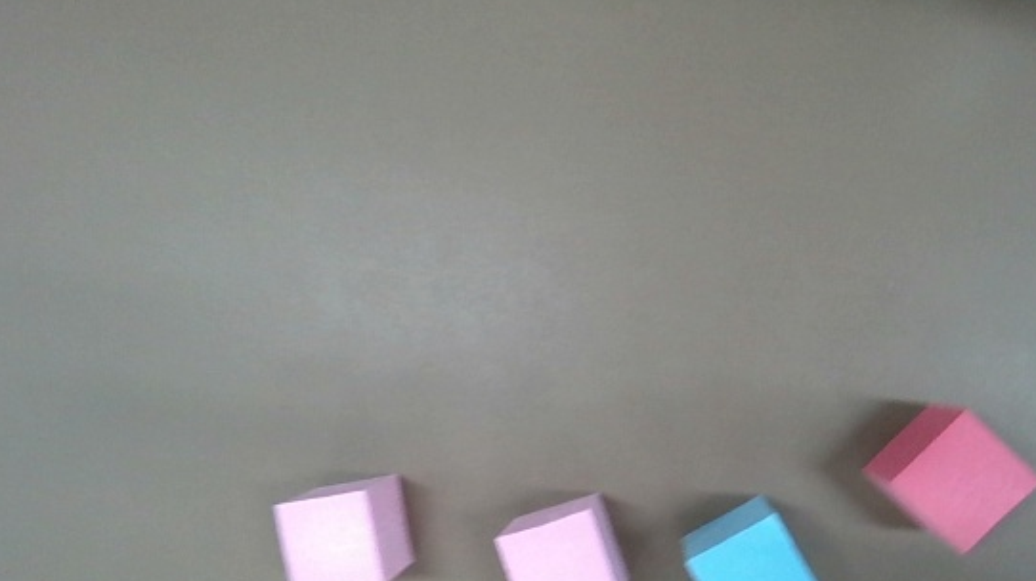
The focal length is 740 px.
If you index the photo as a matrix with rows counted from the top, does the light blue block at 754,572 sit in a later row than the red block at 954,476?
yes

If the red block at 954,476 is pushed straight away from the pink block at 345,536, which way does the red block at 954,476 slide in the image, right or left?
right

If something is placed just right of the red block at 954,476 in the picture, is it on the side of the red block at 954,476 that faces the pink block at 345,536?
no

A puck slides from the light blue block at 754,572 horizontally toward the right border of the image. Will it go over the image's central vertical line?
no

